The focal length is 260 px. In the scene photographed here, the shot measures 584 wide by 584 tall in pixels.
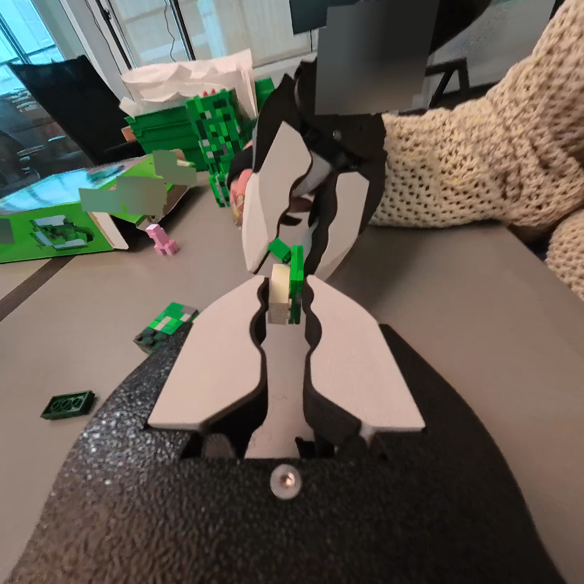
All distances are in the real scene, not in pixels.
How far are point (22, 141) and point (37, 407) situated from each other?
3.948 meters

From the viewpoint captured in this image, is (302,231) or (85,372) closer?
(85,372)

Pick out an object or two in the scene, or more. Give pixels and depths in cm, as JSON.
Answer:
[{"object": "small green brick", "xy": [280, 250], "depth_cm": 14.5}, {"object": "knit sleeve", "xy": [479, 153], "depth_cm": 25.5}, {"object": "green box", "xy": [53, 221], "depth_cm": 36.3}, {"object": "grey table", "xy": [87, 289], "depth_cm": 32.4}]

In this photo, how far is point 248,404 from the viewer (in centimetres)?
6.8

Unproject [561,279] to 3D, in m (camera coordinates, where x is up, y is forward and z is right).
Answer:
(0.009, 0.220, 0.215)

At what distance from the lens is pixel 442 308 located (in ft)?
0.685

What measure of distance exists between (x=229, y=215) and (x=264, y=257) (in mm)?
293

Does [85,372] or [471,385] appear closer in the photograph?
[471,385]

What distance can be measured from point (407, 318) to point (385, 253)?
0.089 m

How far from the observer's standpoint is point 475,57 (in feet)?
9.737

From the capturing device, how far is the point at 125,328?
10.08 inches

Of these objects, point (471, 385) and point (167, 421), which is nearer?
point (167, 421)

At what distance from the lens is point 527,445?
0.136 m

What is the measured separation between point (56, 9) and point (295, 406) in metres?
4.857

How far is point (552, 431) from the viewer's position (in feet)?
0.455

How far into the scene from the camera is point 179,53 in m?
3.341

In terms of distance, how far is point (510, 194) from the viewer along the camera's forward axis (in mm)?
260

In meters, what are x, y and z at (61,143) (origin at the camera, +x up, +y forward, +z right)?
(1.659, 2.919, -2.597)
